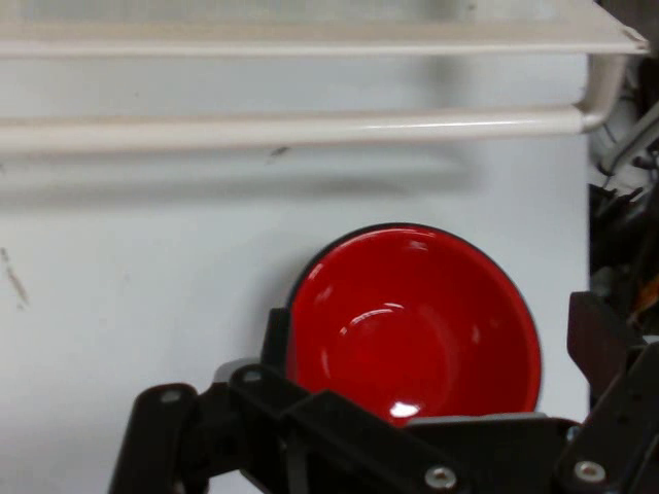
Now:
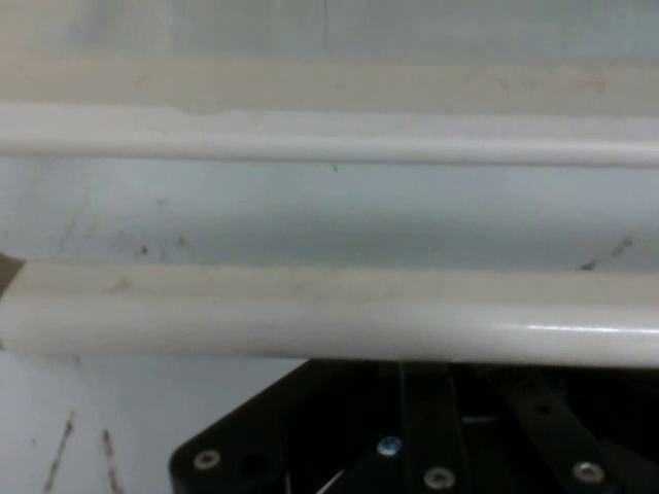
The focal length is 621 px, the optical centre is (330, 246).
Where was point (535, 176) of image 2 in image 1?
[267, 97]
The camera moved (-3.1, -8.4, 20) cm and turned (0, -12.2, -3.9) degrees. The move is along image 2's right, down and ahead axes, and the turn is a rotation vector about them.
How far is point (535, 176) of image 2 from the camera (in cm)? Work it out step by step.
Same point in image 1: (267, 97)
Lens distortion: small
Corrected for the turn = (267, 97) rotated by (0, 12.2, 3.9) degrees = (410, 97)
Shift in x = 410 − 535 = -125 px
Pixels from centre = 410 − 330 = 80 px
Depth = (focal length × move right − pixels from centre × move ahead) / shift = (621 × (-3.1) − 80 × 20) / (-125) = (-1925.1 − 1600) / (-125) = -3525.1 / (-125) = 28.2 cm
